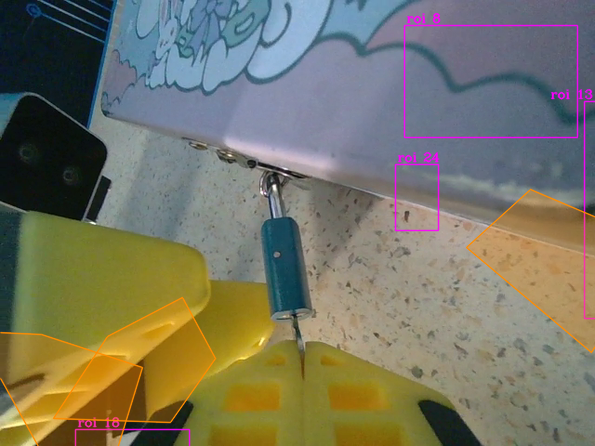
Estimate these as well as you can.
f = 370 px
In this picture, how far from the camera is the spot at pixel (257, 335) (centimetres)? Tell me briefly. The spot at pixel (257, 335) sits about 12.6 centimetres away.
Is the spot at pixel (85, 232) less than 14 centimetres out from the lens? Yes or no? Yes
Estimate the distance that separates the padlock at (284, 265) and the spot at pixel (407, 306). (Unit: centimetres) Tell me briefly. I get 4.6 centimetres.
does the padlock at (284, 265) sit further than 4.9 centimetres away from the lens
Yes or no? Yes
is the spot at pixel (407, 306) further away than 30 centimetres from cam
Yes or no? No
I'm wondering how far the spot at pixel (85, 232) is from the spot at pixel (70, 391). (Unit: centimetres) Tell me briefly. approx 3.4 centimetres
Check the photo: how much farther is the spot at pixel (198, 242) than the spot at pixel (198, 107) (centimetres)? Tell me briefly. It's 14.4 centimetres farther away.
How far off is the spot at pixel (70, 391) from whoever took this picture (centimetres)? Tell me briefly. The camera is 7.6 centimetres from the spot at pixel (70, 391).
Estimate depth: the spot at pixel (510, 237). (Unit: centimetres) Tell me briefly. Around 9.5 centimetres.
